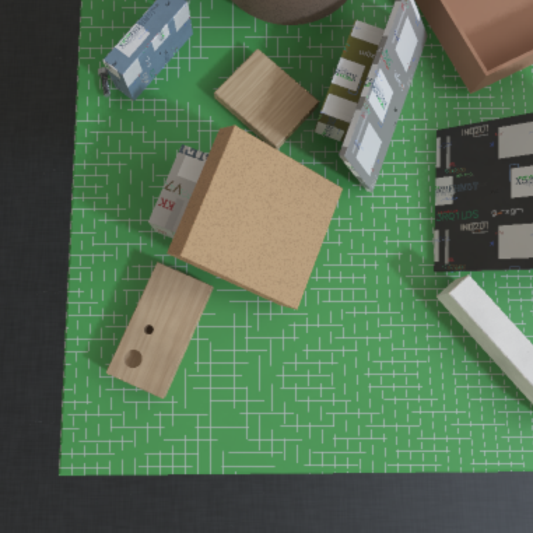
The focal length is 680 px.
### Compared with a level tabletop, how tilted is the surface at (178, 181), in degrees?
0°.

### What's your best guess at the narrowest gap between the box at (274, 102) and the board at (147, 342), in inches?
5 inches.

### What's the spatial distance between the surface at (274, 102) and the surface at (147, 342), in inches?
9 inches.

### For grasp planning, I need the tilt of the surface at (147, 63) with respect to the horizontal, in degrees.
90°.

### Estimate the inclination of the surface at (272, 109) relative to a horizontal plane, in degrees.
0°.

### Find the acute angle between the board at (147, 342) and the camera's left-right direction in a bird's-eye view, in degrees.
67°.

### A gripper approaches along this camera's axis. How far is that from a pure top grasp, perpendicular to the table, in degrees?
8°.

